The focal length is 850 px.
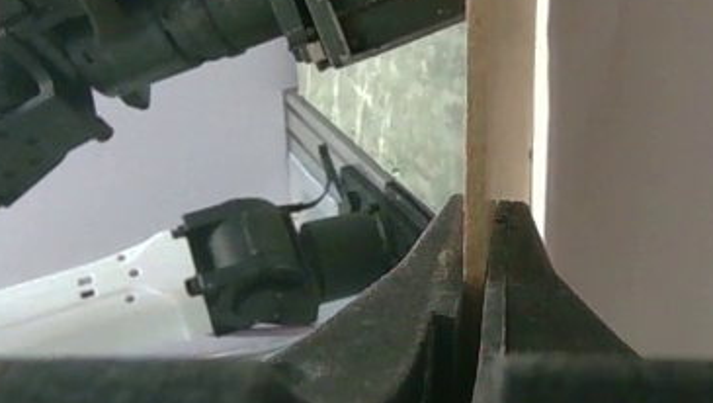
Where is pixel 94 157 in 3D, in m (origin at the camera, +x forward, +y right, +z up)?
(0.882, -0.247, 0.046)

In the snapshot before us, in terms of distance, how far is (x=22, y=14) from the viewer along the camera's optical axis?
0.420 metres

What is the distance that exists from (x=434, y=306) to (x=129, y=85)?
37.4 cm

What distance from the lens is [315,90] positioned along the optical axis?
2.706ft

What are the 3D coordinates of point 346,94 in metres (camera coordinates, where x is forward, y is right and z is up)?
(0.736, -0.006, 0.092)

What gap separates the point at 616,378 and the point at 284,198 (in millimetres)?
937

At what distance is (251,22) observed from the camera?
0.415m

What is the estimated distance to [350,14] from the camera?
1.314 feet

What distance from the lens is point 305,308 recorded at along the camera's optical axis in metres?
0.616

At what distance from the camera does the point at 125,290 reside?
0.592 meters

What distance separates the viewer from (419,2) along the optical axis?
1.312ft

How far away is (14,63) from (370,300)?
378 mm

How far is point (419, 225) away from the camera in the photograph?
2.054 ft

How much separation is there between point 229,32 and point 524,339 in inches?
14.12

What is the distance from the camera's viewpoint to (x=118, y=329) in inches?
23.21

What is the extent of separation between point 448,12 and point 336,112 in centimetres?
37.4

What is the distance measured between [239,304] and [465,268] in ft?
1.647

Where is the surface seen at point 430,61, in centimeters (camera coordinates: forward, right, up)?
(55.1, 4.9, 9.1)
